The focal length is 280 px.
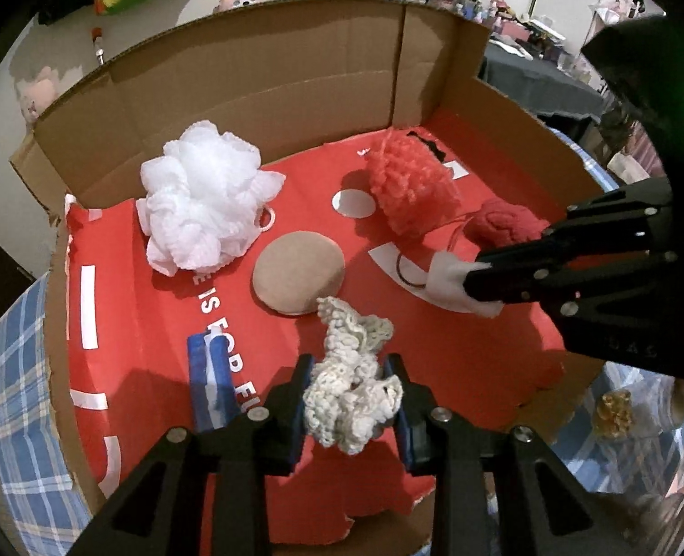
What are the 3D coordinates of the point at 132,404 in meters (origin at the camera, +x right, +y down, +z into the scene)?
(-0.111, 0.064, 0.104)

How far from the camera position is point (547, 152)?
165mm

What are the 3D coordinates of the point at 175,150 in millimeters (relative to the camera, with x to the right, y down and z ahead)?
(-98, -76, 130)

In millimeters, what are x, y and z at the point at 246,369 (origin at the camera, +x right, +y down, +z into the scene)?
(-52, 49, 140)

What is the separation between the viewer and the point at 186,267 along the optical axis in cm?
12.9

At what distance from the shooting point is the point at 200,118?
0.154 metres

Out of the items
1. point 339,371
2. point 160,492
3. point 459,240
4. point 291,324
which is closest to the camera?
point 160,492

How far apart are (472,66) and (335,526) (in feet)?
1.152

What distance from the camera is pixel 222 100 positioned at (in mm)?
152

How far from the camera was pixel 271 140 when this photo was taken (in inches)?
7.94

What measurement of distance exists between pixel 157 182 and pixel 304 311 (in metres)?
0.113

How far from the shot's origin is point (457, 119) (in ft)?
0.772

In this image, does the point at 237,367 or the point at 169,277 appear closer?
the point at 237,367

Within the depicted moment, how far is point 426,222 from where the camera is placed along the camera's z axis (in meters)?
0.159

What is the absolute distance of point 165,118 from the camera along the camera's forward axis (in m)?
0.138

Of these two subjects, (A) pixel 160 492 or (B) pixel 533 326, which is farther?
(B) pixel 533 326

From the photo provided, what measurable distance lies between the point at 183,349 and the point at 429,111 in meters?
0.303

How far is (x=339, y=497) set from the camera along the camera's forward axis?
10.3cm

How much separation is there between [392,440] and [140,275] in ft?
0.588

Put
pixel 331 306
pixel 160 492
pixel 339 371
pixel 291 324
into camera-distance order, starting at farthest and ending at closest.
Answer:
pixel 291 324 → pixel 331 306 → pixel 339 371 → pixel 160 492

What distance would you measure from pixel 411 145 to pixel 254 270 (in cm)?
12.5

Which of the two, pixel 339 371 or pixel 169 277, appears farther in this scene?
pixel 169 277

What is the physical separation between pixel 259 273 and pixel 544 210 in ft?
0.757
